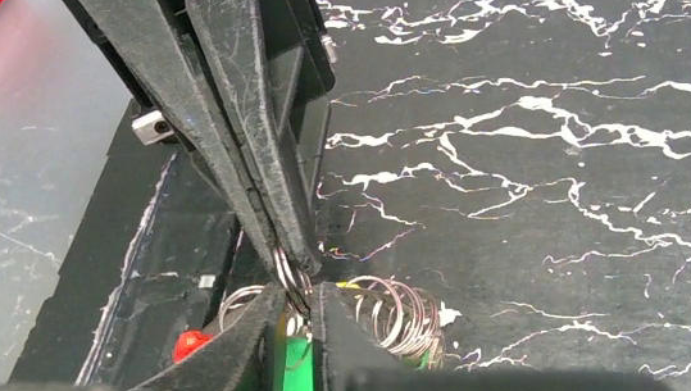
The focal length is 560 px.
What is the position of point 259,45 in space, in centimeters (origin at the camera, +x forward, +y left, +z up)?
(14.7, 2.3, 3.9)

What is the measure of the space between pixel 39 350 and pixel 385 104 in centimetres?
27.9

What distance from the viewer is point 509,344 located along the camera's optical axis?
27.9 centimetres

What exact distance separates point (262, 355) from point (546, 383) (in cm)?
6.6

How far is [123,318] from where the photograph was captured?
337mm

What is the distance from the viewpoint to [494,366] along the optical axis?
0.899 ft

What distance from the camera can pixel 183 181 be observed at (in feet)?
1.31

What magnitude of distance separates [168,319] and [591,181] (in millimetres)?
264

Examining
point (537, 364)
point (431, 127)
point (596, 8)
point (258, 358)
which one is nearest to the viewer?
point (258, 358)

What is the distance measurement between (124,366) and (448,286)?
19.4 centimetres

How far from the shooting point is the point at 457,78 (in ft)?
1.31

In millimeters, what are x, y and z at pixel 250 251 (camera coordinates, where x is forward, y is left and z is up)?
(347, 60, -36)

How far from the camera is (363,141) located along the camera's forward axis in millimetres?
383

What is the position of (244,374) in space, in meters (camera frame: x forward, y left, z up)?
(0.080, 0.015, -0.027)

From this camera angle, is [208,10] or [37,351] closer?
[208,10]

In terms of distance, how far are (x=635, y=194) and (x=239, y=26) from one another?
0.26 metres

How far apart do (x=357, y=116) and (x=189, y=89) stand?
0.845ft

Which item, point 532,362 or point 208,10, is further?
point 532,362

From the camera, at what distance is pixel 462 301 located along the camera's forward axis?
298 mm

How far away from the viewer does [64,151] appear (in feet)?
1.46

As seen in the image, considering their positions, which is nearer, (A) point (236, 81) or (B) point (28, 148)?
(A) point (236, 81)

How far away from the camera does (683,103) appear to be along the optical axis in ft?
1.14

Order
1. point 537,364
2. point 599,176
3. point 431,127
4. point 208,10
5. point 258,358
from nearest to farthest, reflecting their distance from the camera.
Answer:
point 258,358 < point 208,10 < point 537,364 < point 599,176 < point 431,127
